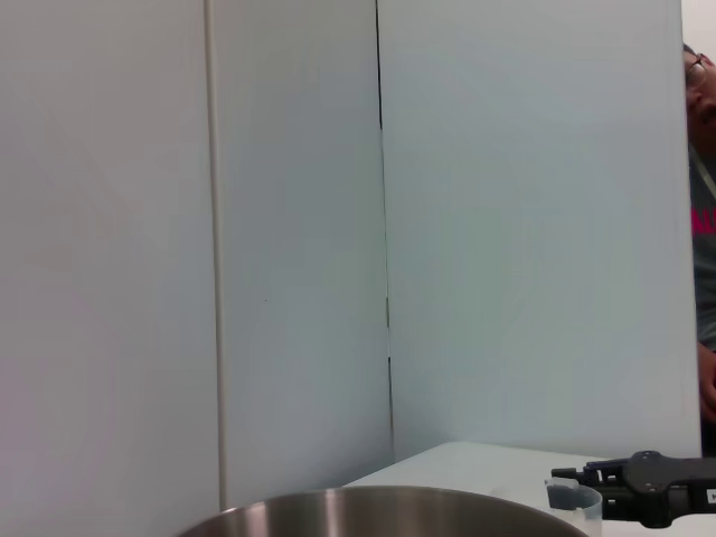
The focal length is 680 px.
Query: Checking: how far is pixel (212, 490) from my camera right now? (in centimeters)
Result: Approx. 60.3cm
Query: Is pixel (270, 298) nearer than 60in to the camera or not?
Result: Yep
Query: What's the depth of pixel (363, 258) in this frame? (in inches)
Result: Approx. 35.4in
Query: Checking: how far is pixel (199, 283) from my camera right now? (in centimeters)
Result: Approx. 60.1cm
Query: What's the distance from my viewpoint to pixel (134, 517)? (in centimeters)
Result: Approx. 53.1cm
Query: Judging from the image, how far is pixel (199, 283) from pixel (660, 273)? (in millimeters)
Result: Approx. 536mm
